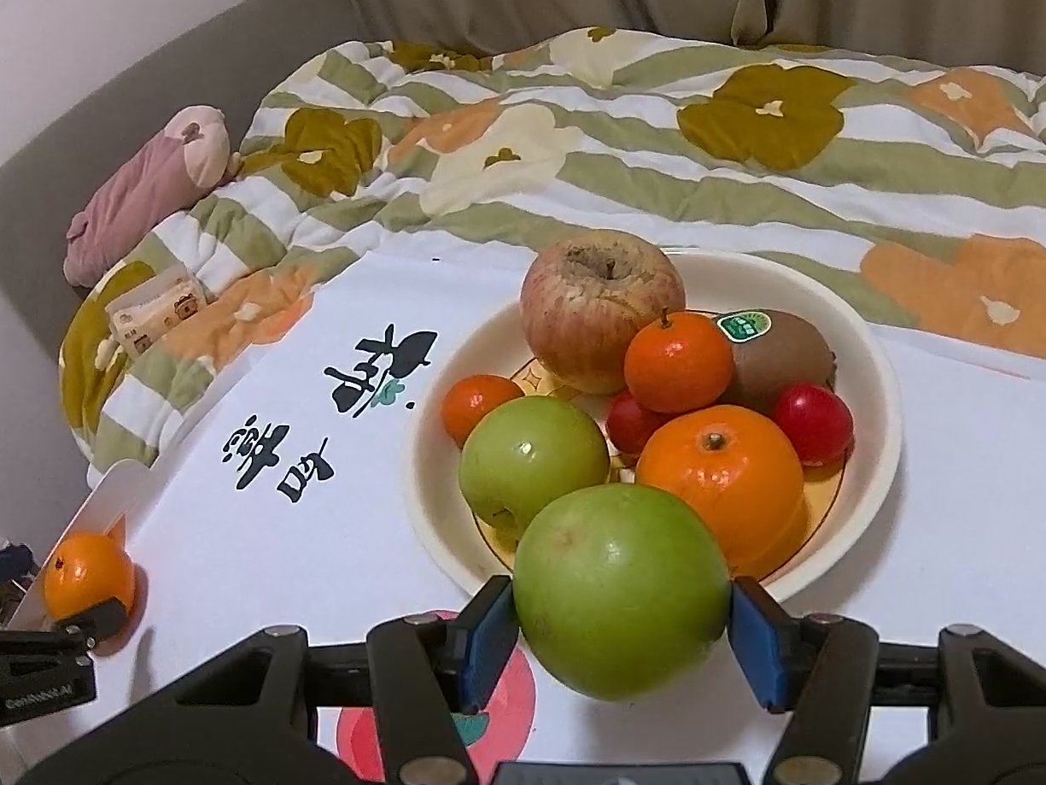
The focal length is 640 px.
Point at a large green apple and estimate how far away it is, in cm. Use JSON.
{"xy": [618, 574], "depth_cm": 12.1}
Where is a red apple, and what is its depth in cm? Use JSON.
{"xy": [595, 289], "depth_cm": 24.7}
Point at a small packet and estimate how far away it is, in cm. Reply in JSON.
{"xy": [172, 296], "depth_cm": 76.1}
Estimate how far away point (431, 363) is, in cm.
34.3
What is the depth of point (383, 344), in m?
0.36
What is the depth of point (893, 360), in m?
0.28
